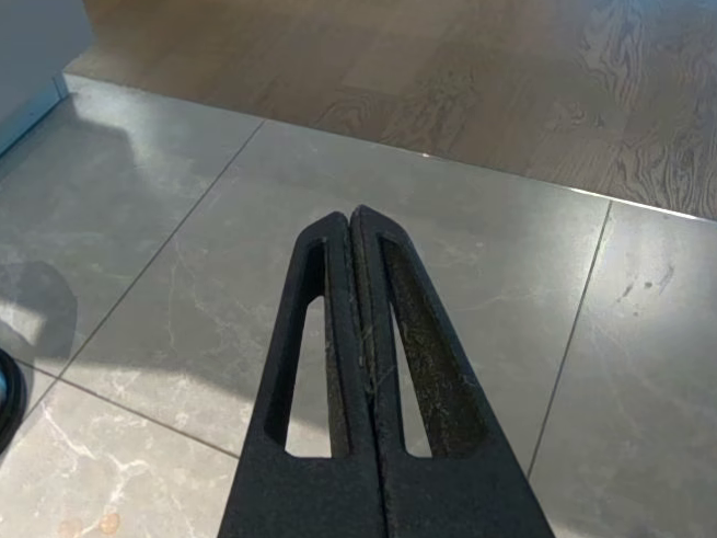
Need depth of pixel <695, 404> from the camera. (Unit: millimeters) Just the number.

861

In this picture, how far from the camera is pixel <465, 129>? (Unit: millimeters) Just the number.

1211

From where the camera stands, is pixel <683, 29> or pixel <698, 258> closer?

pixel <698, 258>

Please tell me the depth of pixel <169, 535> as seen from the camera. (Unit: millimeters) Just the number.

771

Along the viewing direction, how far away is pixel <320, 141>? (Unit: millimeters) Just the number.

1201

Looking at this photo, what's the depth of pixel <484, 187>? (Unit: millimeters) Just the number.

1114

